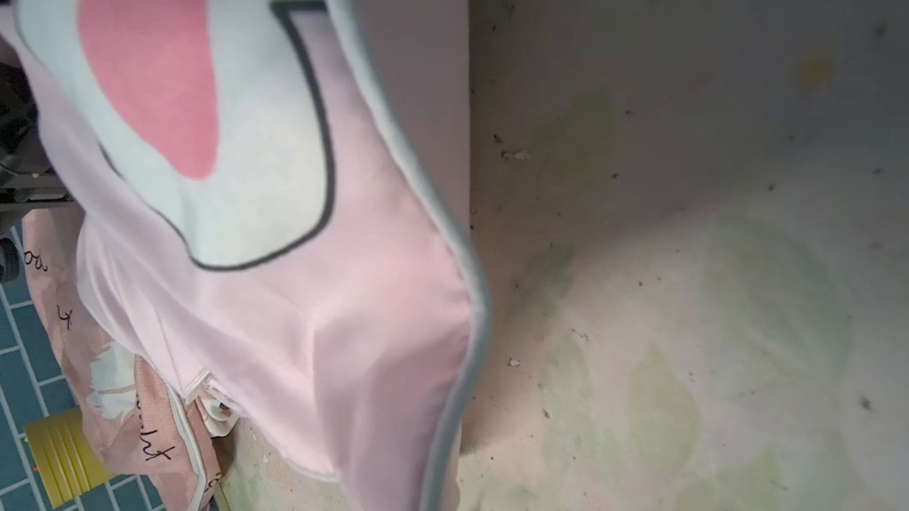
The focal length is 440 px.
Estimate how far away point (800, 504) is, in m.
0.13
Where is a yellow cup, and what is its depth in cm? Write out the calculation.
Pixel: (73, 472)
Edges: (48, 417), (84, 492)
Apparent size = √((84 - 48)² + (492 - 417)²) = 83 px
Real size ≈ 10.5 cm
Depth = focal length · real size / apparent size = 440 · 10.5 / 83 = 55.7 cm
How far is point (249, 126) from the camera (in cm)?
7.7
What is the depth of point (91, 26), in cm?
8.1
